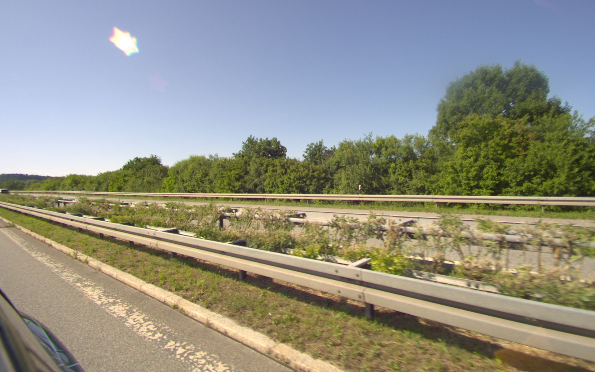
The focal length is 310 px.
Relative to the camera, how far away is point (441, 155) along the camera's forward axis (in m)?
18.3

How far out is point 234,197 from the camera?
2494 cm

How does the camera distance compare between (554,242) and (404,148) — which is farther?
(404,148)

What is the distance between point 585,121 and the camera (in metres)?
13.9

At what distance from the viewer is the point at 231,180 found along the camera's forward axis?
2851 cm

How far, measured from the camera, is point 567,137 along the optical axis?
13.8 metres

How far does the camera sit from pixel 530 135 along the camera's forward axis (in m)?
15.3

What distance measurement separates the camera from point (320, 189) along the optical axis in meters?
23.2

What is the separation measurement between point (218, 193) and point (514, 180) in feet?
74.5

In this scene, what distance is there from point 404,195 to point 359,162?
222 inches

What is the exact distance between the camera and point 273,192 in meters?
25.3

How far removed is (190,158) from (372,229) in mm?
34964

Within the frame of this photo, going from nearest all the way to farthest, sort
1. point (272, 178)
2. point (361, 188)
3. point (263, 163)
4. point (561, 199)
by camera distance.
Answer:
point (561, 199), point (361, 188), point (272, 178), point (263, 163)

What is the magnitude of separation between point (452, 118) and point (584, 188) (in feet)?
47.4

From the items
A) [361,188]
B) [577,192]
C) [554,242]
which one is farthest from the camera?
[361,188]

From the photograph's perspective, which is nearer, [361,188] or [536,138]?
[536,138]

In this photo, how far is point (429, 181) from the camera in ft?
56.8

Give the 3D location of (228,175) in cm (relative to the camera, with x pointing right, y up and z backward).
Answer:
(-588, 82, -2820)

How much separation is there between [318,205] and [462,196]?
1026cm

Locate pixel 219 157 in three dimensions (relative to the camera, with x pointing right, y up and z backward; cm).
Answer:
(-826, 298, -3492)

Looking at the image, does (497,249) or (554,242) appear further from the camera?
(497,249)

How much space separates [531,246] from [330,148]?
134 feet

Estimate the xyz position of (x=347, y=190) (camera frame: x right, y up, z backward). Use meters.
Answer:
(3.75, -0.37, -21.07)
